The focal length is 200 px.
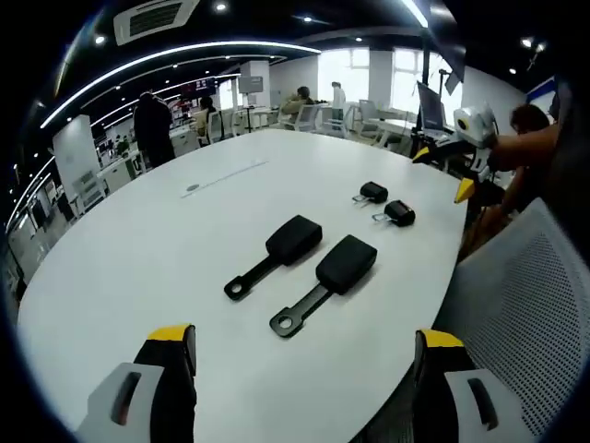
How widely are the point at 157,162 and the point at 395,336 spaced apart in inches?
92.03

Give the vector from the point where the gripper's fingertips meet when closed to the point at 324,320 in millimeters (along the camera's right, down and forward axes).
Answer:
(19, 36, 89)

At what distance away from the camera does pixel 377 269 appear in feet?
0.840

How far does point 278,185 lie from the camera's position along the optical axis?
0.434 metres

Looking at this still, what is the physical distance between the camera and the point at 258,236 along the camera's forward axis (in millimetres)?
309

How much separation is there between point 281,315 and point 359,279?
106mm

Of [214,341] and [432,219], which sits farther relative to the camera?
[432,219]

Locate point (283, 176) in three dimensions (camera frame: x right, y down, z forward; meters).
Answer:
(-0.050, -0.147, 0.471)

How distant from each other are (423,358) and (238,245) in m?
0.281

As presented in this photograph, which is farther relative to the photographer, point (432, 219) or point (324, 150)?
point (324, 150)

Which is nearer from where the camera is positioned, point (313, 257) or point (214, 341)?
point (214, 341)

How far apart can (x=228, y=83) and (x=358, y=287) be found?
5.362 meters

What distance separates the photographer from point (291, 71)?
12.565 ft

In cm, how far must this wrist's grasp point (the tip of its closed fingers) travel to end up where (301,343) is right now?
8.9

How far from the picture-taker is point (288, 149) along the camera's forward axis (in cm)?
64.1

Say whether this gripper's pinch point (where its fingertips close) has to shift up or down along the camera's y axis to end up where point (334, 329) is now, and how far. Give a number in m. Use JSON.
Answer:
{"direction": "down", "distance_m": 0.045}

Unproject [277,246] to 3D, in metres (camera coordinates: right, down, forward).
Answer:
(-0.034, 0.015, 0.259)

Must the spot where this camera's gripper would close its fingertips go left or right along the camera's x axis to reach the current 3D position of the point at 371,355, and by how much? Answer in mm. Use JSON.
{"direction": "right", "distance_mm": 68}

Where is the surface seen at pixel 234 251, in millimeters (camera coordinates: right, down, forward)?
(-105, 24, 285)

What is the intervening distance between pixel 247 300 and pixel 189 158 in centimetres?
74.0

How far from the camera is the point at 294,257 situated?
0.264 m

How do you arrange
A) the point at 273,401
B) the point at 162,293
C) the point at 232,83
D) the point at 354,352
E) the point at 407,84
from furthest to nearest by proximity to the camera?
1. the point at 232,83
2. the point at 407,84
3. the point at 162,293
4. the point at 354,352
5. the point at 273,401

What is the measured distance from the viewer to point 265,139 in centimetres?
77.3

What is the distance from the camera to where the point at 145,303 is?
0.206 m

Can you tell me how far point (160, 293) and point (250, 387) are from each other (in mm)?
185

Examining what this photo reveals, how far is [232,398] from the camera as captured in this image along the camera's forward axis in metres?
0.136

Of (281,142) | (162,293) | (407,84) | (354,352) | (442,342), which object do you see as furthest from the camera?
(407,84)
